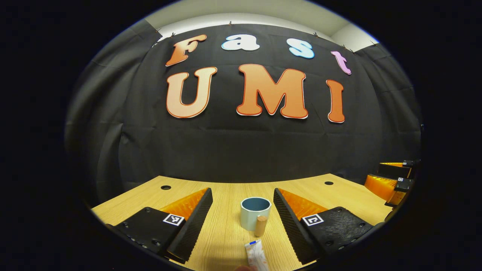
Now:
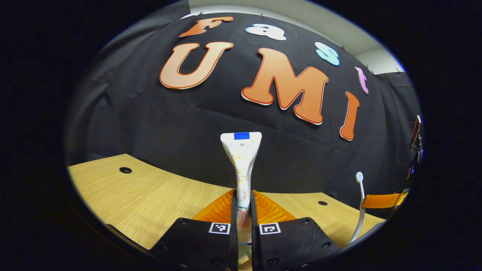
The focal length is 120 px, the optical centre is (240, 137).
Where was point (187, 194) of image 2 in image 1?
[218, 192]
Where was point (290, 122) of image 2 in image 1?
[280, 122]
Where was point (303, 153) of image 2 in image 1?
[298, 144]
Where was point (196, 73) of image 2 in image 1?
[197, 102]
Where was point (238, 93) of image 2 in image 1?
[234, 111]
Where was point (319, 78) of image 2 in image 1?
[296, 78]
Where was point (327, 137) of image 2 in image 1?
[317, 125]
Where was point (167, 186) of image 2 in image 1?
[202, 190]
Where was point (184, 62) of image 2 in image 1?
[183, 93]
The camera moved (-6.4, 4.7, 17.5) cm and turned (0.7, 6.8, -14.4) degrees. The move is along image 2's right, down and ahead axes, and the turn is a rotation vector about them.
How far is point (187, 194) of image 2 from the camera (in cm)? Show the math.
Same point in image 1: (218, 192)
Lens distortion: too large to triangulate
Estimated depth ~ 38.2 cm
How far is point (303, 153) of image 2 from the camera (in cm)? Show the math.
Same point in image 1: (298, 144)
Lens distortion: too large to triangulate
Estimated depth ~ 54.2 cm
